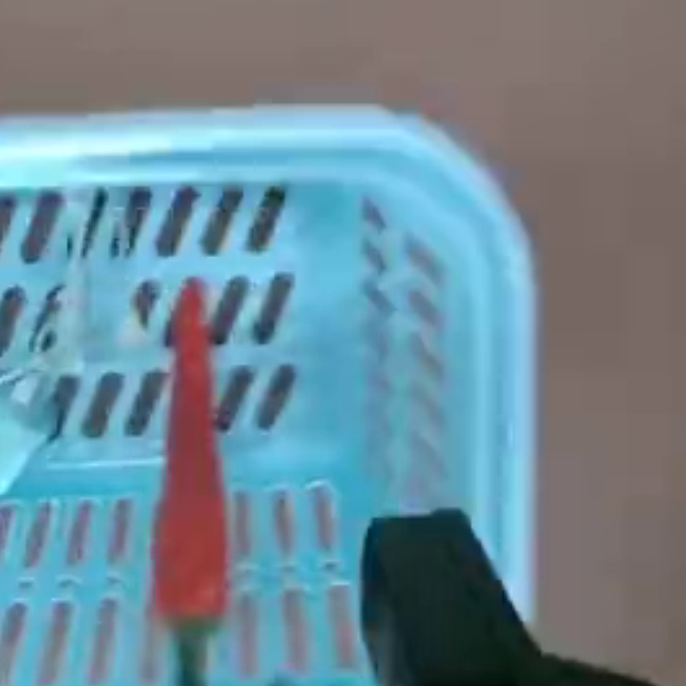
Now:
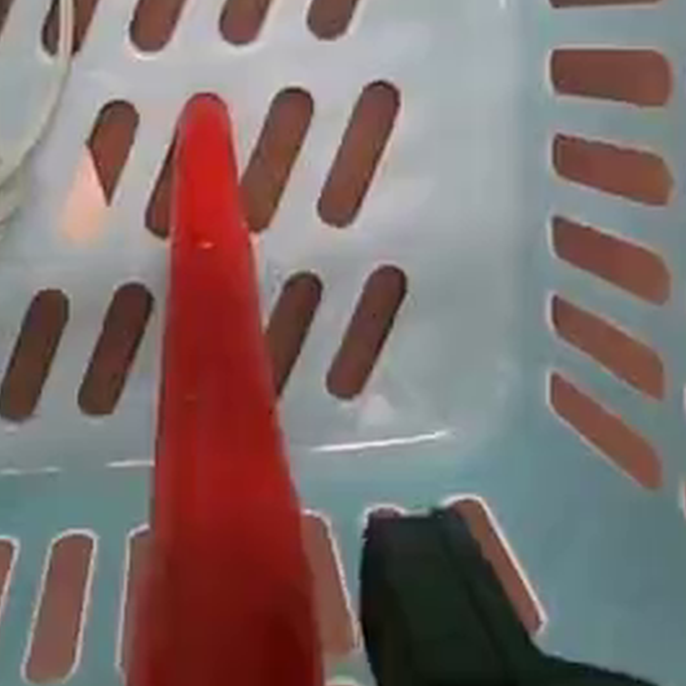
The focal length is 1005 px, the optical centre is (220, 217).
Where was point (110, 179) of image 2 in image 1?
[144, 318]
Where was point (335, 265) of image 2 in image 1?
[259, 362]
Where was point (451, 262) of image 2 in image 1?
[319, 364]
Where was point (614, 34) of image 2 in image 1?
[378, 282]
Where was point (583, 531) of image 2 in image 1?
[366, 504]
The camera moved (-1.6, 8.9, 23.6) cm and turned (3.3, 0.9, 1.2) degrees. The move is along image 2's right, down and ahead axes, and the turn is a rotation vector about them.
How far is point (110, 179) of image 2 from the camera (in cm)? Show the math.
Match in image 1: (144, 318)
Lens distortion: small
Corrected for the turn = (144, 318) rotated by (-3.3, -0.9, -1.2) degrees = (130, 379)
Parallax in y = 379 - 179 = 200 px
Pixels from centre = 379 - 217 = 162 px
Depth = (focal length * move down - pixels from centre * move ahead) / parallax = (1005 * 8.9 - 162 * 23.6) / 200 = (8944.5 - 3823.2) / 200 = 5121.3 / 200 = 25.6 cm
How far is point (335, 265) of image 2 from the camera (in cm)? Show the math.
Match in image 1: (259, 362)
Lens distortion: small
Corrected for the turn = (259, 362) rotated by (-3.3, -0.9, -1.2) degrees = (247, 421)
Parallax in y = 421 - 265 = 156 px
Pixels from centre = 421 - 217 = 204 px
Depth = (focal length * move down - pixels from centre * move ahead) / parallax = (1005 * 8.9 - 204 * 23.6) / 156 = (8944.5 - 4814.4) / 156 = 4130.1 / 156 = 26.5 cm
